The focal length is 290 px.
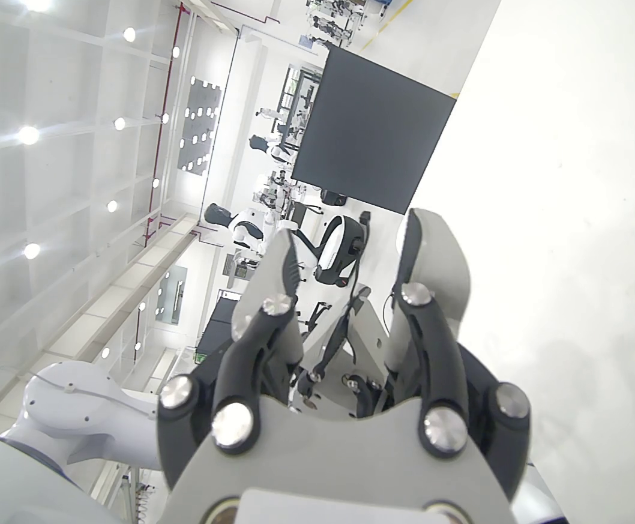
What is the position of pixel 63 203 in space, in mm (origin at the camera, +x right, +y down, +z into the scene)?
(-3975, -902, 4464)

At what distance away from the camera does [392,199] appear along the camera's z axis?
171.1 centimetres

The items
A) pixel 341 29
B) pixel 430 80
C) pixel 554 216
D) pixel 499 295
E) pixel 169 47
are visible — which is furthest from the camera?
pixel 169 47

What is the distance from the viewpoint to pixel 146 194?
637.7 cm

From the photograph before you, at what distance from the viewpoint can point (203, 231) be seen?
21.510 feet

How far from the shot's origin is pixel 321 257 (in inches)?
123.82

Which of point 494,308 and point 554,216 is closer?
point 554,216

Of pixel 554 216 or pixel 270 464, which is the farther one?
pixel 554 216

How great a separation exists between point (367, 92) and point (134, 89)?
5.676 m

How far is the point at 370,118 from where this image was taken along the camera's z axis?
1.428m

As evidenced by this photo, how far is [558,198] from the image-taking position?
0.892 ft

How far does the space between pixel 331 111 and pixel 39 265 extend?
17.329 ft

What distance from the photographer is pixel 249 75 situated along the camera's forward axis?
5878mm

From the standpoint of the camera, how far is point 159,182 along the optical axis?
257.18 inches

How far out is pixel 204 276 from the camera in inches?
258.78

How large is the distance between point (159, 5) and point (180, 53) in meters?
0.955

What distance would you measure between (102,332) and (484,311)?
6.302m

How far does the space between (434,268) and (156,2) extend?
7286 mm

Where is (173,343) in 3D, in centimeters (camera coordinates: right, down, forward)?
(-314.2, 181.5, 668.1)

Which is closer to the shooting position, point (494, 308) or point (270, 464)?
point (270, 464)

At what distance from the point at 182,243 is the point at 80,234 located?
1944 millimetres

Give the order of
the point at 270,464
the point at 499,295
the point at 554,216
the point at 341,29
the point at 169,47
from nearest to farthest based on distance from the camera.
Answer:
the point at 270,464 → the point at 554,216 → the point at 499,295 → the point at 341,29 → the point at 169,47

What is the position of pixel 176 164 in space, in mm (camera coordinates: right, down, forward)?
(-3204, -2226, 6533)
